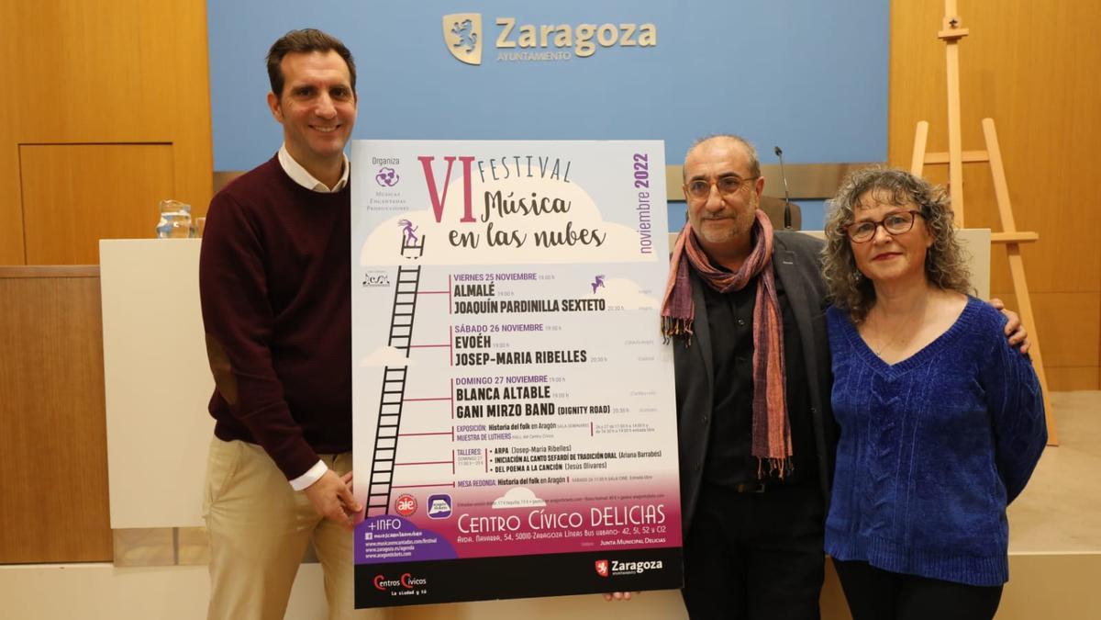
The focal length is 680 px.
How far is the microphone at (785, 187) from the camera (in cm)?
253.9
